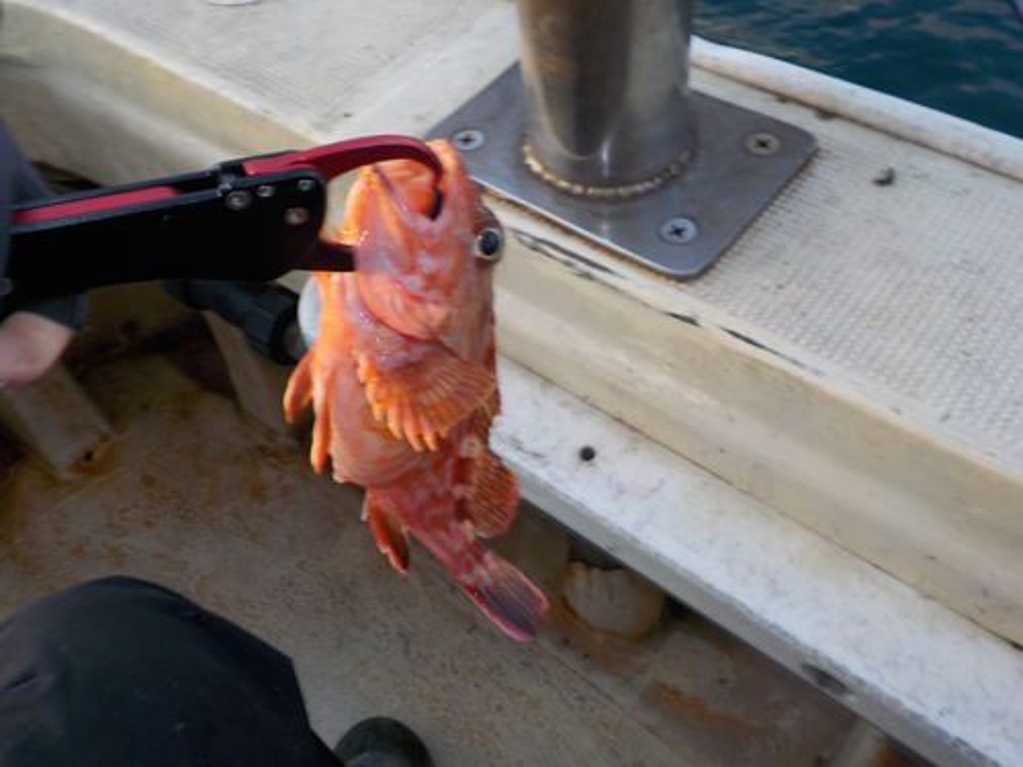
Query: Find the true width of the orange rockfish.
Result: My estimate is 8.4 cm.
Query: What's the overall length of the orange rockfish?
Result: 19.5 cm or so.
